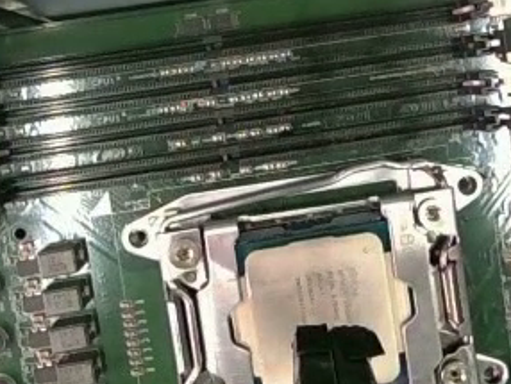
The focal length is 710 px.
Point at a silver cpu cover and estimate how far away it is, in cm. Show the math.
Pixel: (238, 309)
Endpoints: (171, 320), (464, 281)
Apparent size = √((464 − 171)² + (320 − 281)²) = 296 px
Physical size ≈ 8.2 cm
Depth = focal length × physical size / apparent size = 710 × 8.2 / 296 = 19.7 cm
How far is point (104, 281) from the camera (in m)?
0.197
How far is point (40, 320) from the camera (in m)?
0.195
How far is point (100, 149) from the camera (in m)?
0.195
